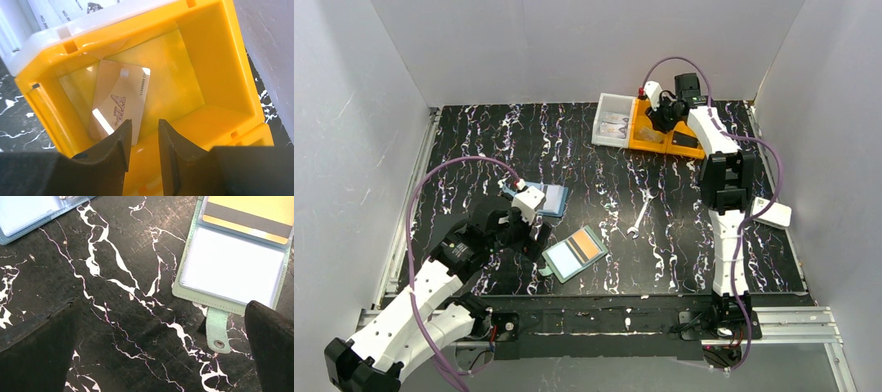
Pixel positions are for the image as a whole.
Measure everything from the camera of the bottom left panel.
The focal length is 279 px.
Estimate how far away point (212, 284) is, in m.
0.267
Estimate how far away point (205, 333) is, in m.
0.283
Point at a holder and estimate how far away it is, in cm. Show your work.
Position in the image: (195, 253)
Edge pixels: (187, 239), (286, 267)
Size in the image = √((286 − 187)² + (267 − 239)²) = 103 px
Real size ≈ 10.2 cm
Distance = focal length × real size / size in the image = 279 × 10.2 / 103 = 27.6 cm
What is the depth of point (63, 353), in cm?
12.4
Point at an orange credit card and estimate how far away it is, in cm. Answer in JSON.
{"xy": [255, 204], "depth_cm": 26.6}
